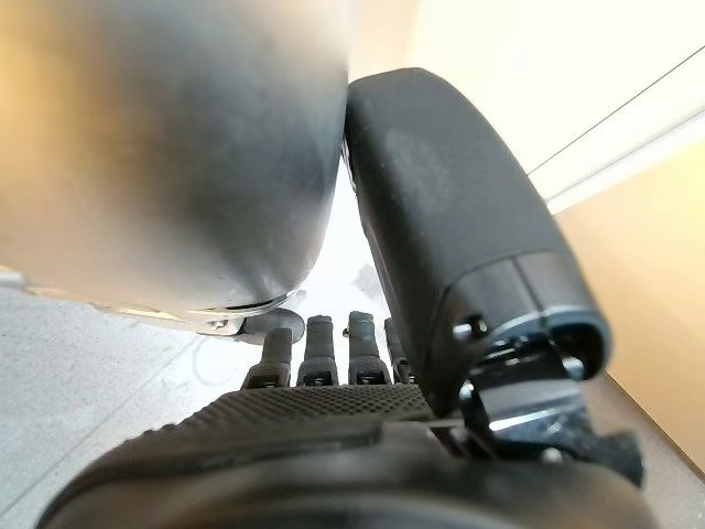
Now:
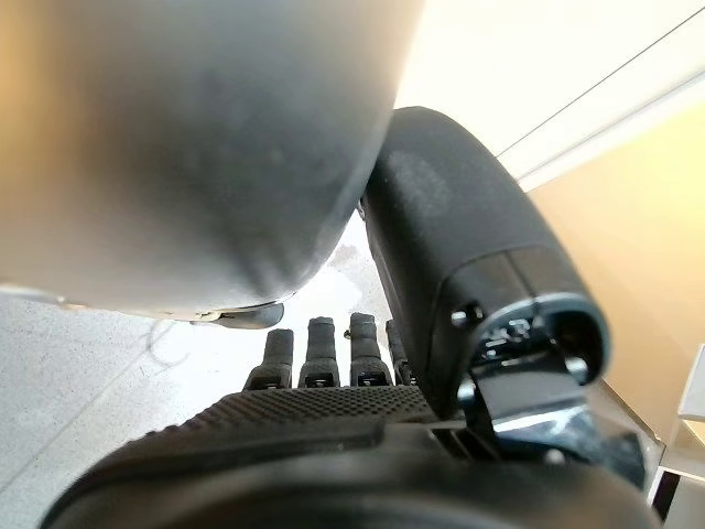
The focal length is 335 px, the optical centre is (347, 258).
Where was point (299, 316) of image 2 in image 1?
hidden
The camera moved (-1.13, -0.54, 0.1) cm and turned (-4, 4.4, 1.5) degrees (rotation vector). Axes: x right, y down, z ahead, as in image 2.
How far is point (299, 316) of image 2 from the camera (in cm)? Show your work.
Same point in image 1: hidden, so can't triangulate
Depth ≈ 64.5 cm
